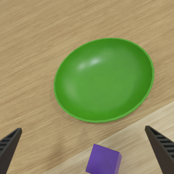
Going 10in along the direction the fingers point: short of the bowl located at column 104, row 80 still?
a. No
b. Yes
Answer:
a. No
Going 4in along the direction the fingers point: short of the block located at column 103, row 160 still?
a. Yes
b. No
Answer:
b. No
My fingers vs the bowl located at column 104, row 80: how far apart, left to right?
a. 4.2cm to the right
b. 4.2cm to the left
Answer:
a. 4.2cm to the right
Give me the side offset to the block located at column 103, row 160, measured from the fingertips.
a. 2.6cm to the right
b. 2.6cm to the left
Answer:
a. 2.6cm to the right
